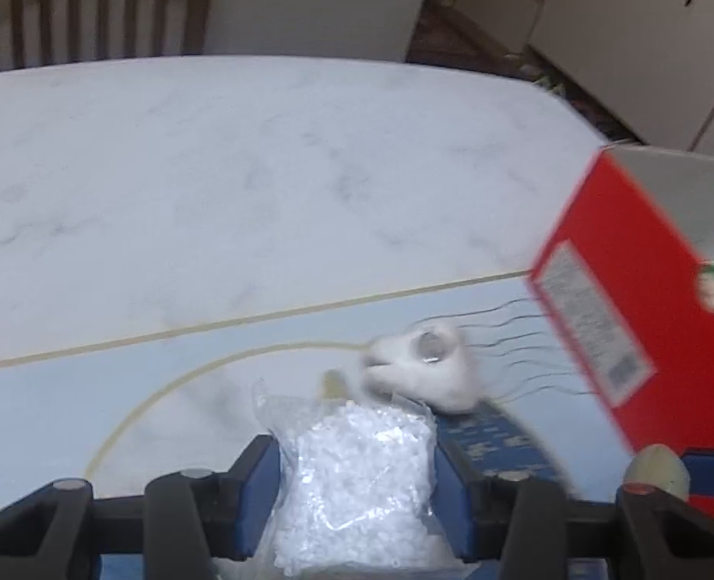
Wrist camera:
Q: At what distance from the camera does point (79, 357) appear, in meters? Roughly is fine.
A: The camera is separated from point (79, 357) by 0.26 m.
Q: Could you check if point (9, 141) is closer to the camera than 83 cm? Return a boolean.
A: true
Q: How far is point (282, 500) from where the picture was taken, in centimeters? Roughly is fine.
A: The distance from the camera to point (282, 500) is 15 cm.
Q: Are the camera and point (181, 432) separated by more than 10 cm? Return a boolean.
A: true
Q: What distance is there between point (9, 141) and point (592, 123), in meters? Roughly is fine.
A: Taking depth into account, point (9, 141) and point (592, 123) are 2.37 m apart.
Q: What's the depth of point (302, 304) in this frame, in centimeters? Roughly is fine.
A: Looking through the camera, point (302, 304) is about 31 cm away.
